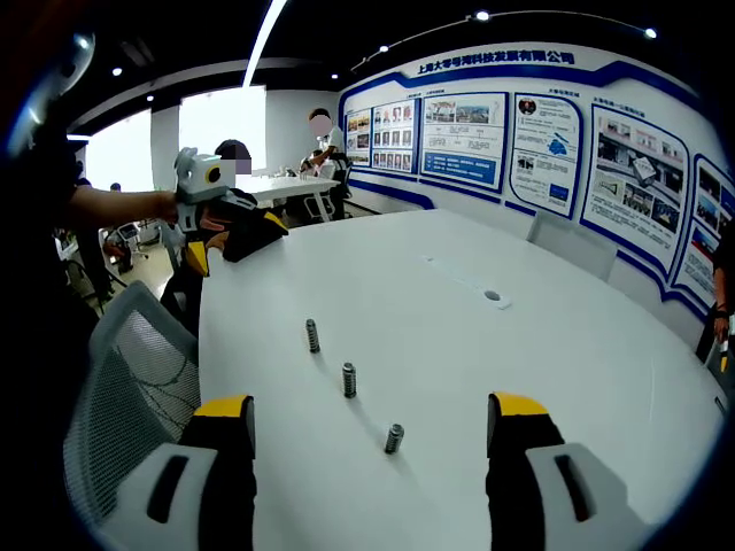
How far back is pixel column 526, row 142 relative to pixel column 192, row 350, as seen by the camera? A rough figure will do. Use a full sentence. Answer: Subtracting the depth of pixel column 192, row 350 from that of pixel column 526, row 142 gives 121 centimeters.
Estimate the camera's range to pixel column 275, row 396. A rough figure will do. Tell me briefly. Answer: Pixel column 275, row 396 sits 28 centimeters from the camera.
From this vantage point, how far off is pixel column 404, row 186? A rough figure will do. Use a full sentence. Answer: In camera coordinates, pixel column 404, row 186 has a depth of 316 centimeters.
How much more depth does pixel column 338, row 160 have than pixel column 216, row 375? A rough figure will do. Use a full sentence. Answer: Pixel column 338, row 160 sits deeper in the scene than pixel column 216, row 375, by 228 centimeters.
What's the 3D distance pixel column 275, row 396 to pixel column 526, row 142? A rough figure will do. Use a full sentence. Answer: A straight line from pixel column 275, row 396 to pixel column 526, row 142 would be 240 centimeters long.
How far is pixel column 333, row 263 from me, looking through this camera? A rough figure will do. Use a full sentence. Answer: Pixel column 333, row 263 has a depth from the camera of 63 centimeters.
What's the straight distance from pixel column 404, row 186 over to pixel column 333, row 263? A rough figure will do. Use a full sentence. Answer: Going straight from pixel column 404, row 186 to pixel column 333, row 263 covers 290 centimeters.
